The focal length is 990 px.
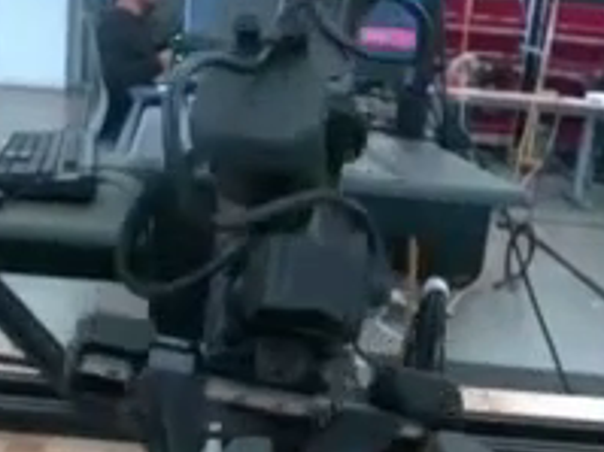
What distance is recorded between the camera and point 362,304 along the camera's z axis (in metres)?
0.42

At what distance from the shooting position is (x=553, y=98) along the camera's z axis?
17.567 feet

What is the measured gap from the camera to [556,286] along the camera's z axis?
15.155ft

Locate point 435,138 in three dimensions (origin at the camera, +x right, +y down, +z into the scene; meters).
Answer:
(0.205, -0.133, 1.553)

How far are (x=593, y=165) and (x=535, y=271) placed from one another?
1.26 meters

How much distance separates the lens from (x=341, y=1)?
0.58 meters

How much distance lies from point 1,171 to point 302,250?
840mm

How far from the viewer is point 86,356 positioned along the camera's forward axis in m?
0.42

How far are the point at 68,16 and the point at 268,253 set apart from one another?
459.8 cm

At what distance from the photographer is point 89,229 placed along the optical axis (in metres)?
1.08

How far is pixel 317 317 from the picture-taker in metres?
0.41

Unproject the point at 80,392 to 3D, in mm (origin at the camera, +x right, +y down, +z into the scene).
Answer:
(-102, 77, 444)

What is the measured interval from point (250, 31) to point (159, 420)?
186mm

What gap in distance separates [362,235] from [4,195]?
802 millimetres

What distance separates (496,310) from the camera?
4.17m

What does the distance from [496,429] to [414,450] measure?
83 mm

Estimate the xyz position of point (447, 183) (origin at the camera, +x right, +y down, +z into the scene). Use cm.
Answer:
(16.6, -4.7, 115.3)

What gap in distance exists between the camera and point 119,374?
429 mm
